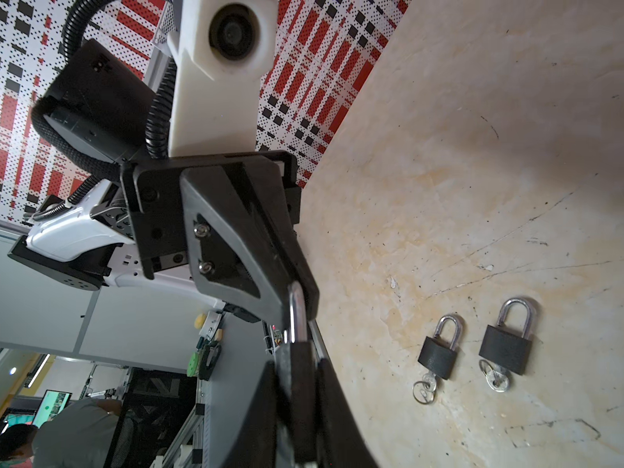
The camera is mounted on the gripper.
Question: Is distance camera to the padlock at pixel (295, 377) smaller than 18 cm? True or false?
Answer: true

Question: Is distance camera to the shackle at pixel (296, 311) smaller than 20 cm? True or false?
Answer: true

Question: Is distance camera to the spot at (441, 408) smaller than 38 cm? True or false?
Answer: true

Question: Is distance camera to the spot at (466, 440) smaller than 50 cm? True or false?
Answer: true

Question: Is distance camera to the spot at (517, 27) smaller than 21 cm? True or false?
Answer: false

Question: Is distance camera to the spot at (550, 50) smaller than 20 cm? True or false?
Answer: false

